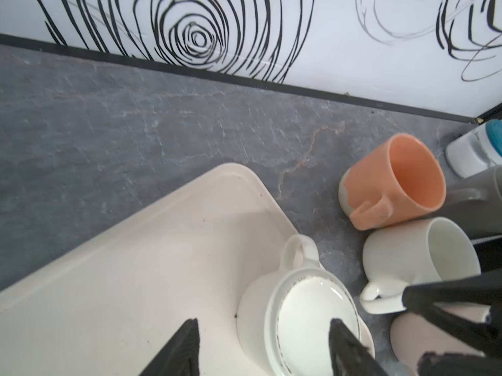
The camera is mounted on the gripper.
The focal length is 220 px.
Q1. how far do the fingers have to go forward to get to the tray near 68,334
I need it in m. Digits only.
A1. 0.051

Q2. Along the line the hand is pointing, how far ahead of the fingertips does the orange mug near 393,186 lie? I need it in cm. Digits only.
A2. 15.0

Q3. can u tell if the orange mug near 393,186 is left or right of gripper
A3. right

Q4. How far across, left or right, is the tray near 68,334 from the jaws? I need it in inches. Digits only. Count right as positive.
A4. -5.9

